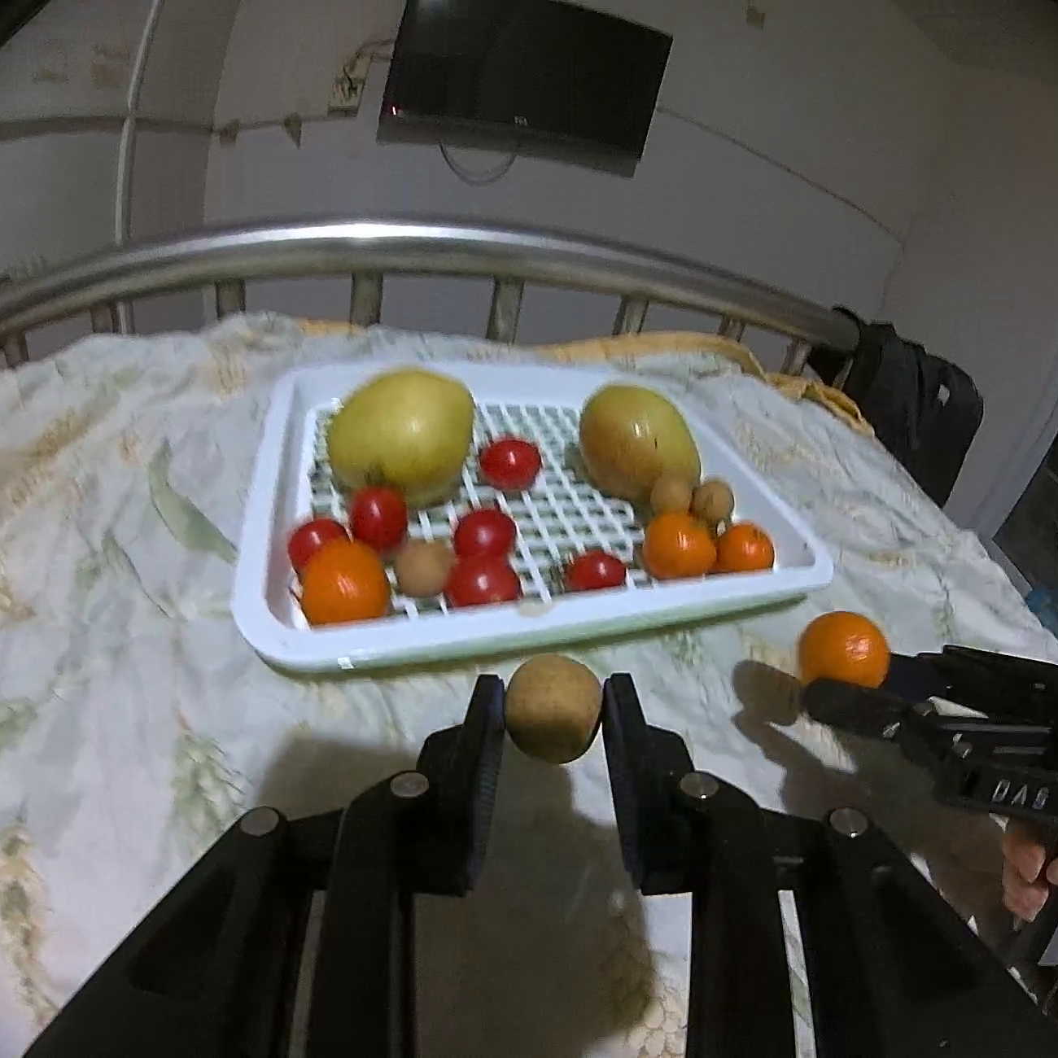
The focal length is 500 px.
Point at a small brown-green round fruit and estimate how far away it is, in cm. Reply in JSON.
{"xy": [552, 696], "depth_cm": 10.8}
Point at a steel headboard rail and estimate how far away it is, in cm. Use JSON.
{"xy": [222, 259], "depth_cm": 30.8}
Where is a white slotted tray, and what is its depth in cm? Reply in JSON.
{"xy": [561, 516], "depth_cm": 28.4}
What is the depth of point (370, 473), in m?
0.22
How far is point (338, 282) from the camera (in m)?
1.17
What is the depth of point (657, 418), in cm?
27.9
